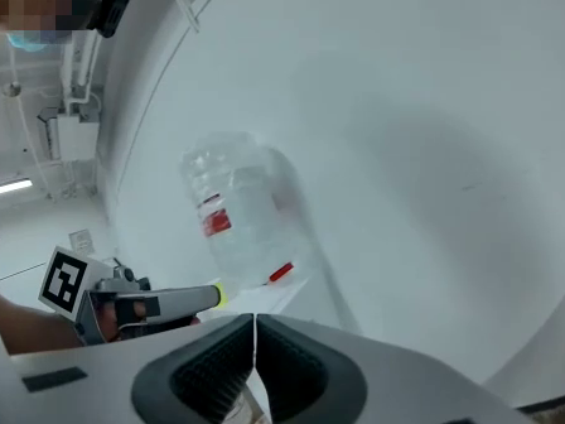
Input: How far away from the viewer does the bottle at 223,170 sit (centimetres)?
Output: It's roughly 51 centimetres from the lens.
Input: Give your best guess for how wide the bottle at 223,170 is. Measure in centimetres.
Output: About 22 centimetres, judging by the image.
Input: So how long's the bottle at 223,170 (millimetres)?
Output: I'd put the bottle at 223,170 at 447 millimetres.
